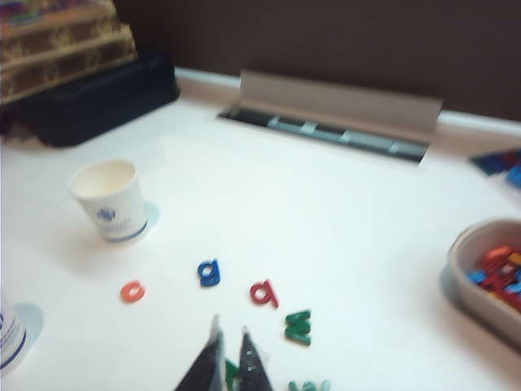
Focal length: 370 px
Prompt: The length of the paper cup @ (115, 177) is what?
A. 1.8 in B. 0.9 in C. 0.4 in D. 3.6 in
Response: D

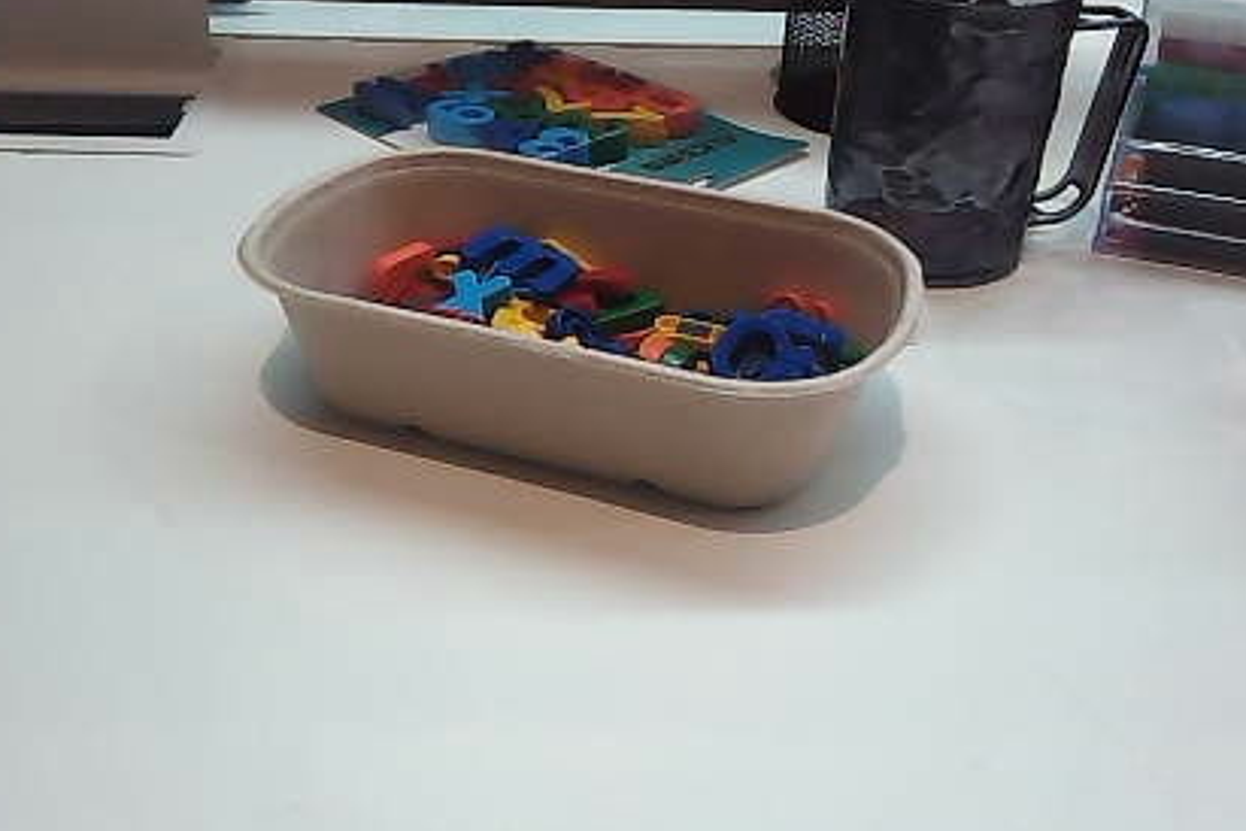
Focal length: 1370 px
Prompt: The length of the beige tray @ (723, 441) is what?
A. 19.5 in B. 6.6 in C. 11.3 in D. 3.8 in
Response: B

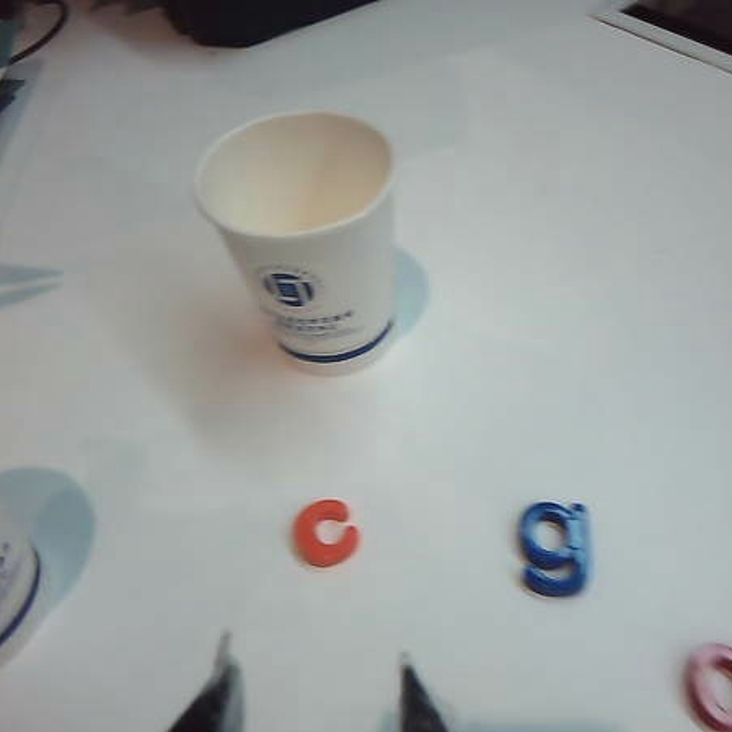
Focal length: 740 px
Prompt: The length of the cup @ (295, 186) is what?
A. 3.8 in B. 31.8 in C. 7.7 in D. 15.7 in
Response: A

